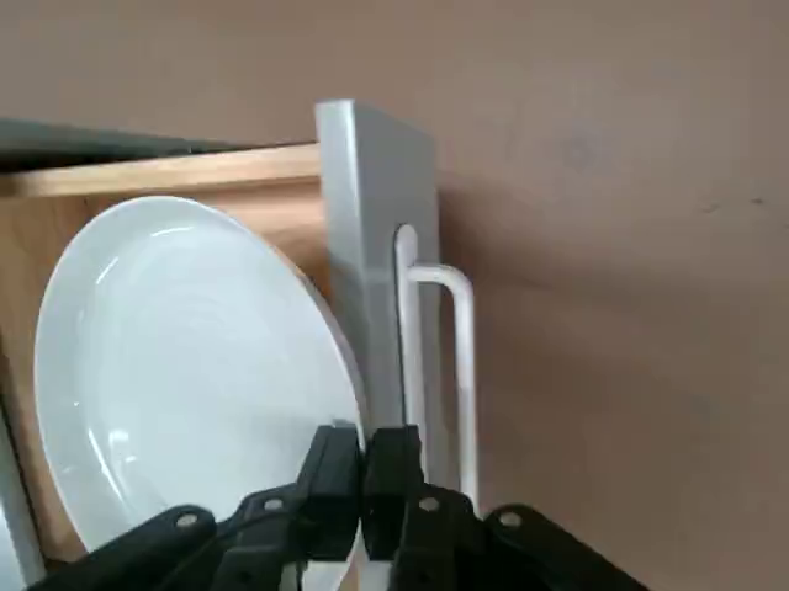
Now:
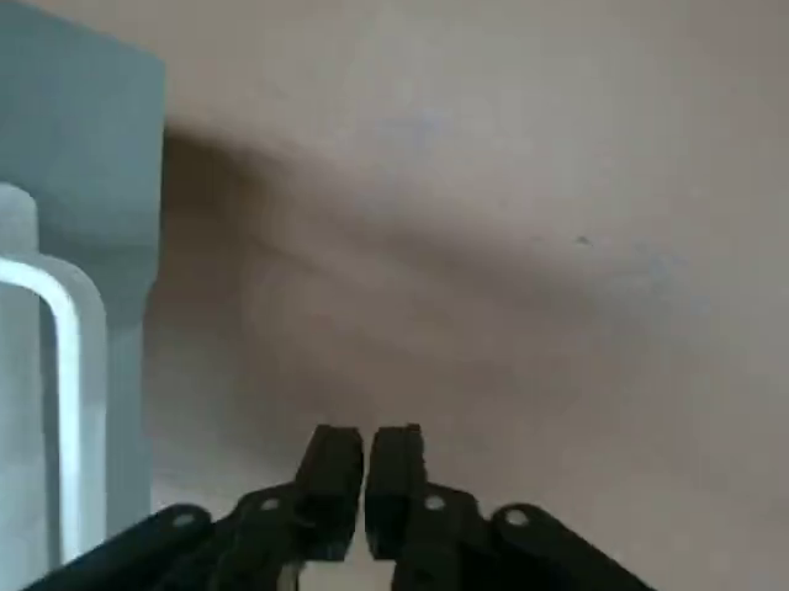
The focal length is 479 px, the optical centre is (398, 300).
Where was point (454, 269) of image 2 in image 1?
[639, 250]
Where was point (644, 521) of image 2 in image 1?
out of view
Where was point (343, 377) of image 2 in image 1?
[554, 363]
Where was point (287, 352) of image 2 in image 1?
[501, 351]
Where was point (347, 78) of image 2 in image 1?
[518, 118]
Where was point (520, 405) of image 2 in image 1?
[729, 361]
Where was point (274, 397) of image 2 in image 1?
[495, 391]
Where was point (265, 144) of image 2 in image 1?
[459, 185]
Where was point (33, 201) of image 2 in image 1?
[414, 231]
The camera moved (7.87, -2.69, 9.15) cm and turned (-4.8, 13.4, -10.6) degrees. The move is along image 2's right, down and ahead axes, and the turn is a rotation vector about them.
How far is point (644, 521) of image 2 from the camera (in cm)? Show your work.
Same point in image 1: out of view, so can't triangulate
Depth by eye ≈ 41.6 cm
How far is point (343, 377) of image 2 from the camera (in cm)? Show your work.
Same point in image 1: (554, 363)
Lens distortion: small
Corrected for the turn = (554, 363) rotated by (4.8, -13.4, 10.6) degrees = (427, 337)
Shift in x = 427 − 343 = 84 px
Pixels from centre = 427 − 398 = 29 px
Depth = (focal length × move right − pixels from centre × move ahead) ÷ shift = (479 × 7.87 − 29 × 9.15) ÷ 84 = (3769.73 − 265.35) ÷ 84 = 3504.38 ÷ 84 = 41.7 cm
